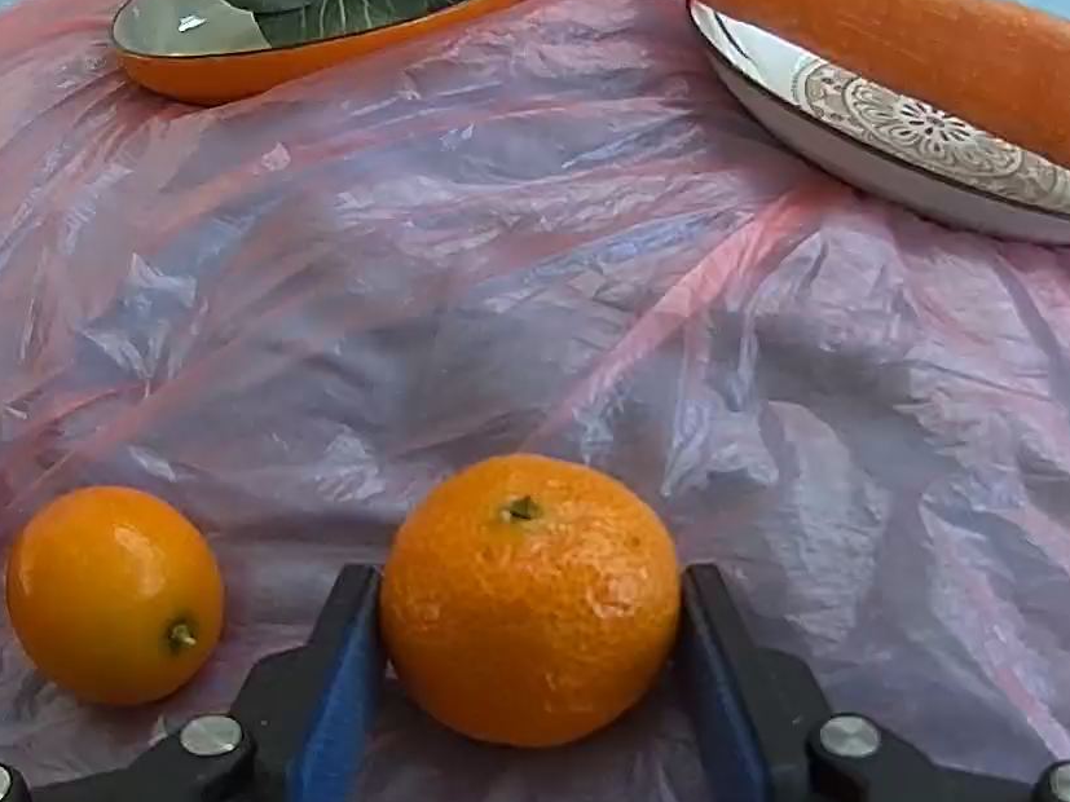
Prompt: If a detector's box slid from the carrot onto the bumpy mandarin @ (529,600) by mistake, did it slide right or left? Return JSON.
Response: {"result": "left"}

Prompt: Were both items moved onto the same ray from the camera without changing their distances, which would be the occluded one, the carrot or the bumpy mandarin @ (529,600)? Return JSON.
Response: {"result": "the carrot"}

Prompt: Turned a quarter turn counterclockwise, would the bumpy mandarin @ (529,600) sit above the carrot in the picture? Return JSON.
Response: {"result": "no"}

